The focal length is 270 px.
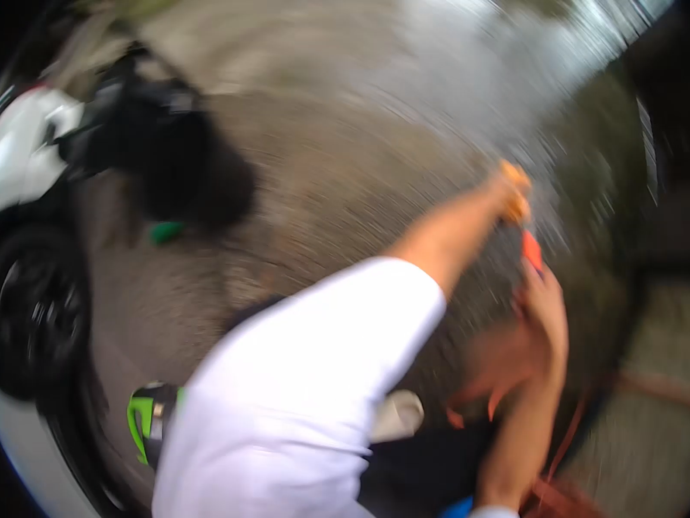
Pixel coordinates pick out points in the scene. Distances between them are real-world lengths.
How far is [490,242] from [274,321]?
59.4 cm

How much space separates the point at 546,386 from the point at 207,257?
0.82 m

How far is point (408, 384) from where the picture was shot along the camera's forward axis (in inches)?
25.01

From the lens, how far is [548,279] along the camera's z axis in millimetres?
317

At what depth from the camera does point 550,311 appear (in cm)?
27.1

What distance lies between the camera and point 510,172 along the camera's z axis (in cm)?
50.1

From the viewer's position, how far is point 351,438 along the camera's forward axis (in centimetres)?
13.1

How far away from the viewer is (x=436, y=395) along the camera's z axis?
0.62m

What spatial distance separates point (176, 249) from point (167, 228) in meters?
0.08

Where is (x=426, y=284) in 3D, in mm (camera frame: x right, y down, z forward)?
(77, 24, 242)

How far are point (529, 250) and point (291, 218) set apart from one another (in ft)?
1.75

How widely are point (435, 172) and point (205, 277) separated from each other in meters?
0.70

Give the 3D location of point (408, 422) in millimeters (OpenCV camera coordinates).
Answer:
(159, 430, 584)

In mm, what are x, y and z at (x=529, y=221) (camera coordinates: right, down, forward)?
(381, -81, 450)

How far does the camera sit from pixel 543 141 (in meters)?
0.59

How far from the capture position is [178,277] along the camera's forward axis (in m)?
0.71

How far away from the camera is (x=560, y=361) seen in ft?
0.79

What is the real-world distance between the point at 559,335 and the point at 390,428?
1.628ft
